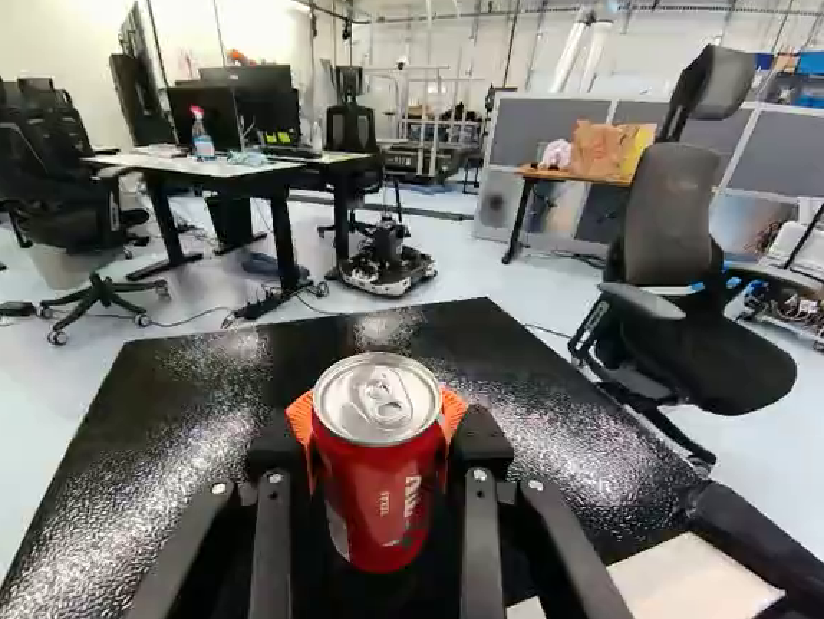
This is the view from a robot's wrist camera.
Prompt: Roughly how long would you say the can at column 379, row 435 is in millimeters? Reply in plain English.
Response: 112 millimeters or so.

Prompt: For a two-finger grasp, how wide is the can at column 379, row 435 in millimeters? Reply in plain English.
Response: Approximately 50 millimeters.

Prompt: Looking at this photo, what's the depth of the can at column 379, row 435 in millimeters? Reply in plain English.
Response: Looks like 127 millimeters.

